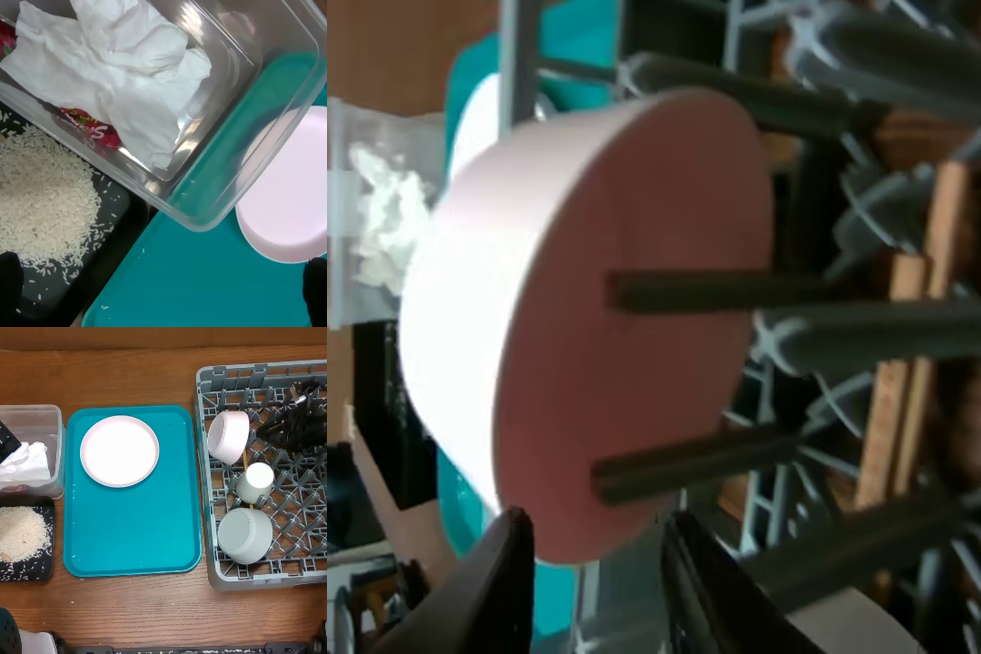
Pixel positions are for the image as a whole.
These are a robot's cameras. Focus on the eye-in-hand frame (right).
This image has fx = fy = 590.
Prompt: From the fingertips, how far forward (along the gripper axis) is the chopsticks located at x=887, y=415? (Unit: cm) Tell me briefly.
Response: 6 cm along the approach axis.

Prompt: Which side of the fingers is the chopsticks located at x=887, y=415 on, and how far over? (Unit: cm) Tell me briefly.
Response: Best guess: 8 cm right.

